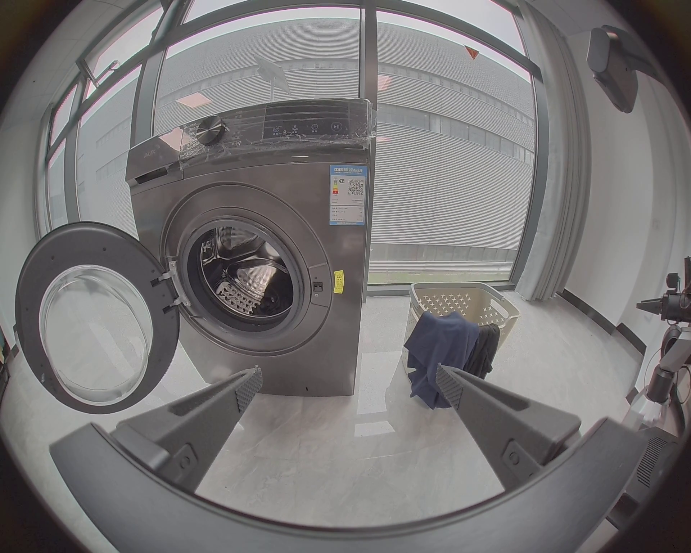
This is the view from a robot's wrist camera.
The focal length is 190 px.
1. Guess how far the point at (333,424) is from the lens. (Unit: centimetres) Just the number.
50.7
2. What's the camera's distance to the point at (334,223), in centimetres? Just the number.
34.1
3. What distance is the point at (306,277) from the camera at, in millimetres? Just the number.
397
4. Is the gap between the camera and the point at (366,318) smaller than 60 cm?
No
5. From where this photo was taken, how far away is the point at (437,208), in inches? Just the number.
43.3
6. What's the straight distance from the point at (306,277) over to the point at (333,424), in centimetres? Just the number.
49.6
